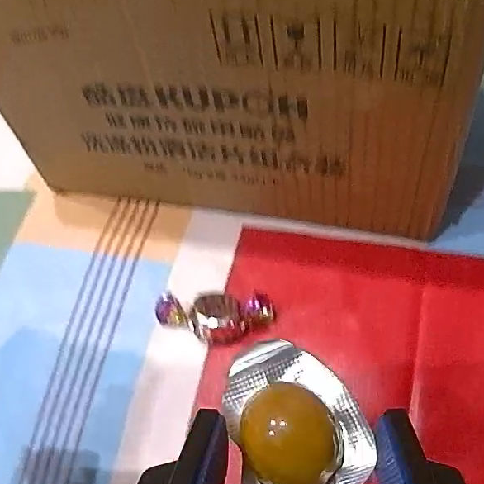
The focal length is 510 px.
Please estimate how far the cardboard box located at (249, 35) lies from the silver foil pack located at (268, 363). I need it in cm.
Approximately 11.2 centimeters
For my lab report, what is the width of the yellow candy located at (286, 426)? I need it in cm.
Approximately 2.5 centimeters
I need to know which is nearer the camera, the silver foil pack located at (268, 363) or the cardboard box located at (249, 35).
The silver foil pack
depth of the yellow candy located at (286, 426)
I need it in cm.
Approximately 11.2 centimeters
